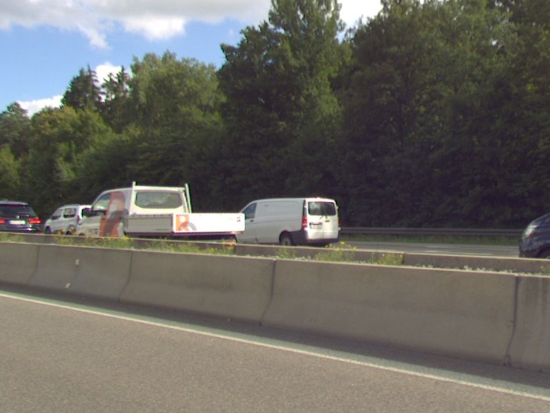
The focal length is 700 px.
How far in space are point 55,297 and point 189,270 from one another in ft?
11.8

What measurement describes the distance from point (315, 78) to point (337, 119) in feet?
11.6

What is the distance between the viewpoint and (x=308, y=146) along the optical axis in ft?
161

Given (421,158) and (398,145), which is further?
(398,145)

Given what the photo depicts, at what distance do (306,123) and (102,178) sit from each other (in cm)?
2503

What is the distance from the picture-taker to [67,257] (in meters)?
13.3

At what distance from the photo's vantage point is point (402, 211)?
44282 mm

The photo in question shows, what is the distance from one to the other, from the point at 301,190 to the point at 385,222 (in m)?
7.33

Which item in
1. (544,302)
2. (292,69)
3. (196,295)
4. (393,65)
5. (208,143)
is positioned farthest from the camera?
(208,143)

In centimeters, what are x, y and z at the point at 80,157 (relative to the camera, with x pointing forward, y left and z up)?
(7909, 2055, 513)

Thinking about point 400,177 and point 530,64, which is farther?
point 400,177

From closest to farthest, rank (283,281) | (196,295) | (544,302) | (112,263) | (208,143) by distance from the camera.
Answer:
(544,302)
(283,281)
(196,295)
(112,263)
(208,143)

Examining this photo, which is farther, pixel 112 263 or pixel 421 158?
pixel 421 158

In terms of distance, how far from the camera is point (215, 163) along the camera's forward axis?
56.6 m

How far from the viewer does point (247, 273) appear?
30.7 ft

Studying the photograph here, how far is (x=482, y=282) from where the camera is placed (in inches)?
259

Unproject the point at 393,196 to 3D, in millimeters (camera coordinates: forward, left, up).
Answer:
(43969, -7538, 622)

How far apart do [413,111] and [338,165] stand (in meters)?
7.68

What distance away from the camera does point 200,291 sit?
10080 mm

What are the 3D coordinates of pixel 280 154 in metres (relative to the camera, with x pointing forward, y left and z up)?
(51.89, -0.54, 3.69)

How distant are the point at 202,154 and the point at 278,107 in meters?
7.29

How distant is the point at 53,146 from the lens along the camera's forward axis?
263 feet

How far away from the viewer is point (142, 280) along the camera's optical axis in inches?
444
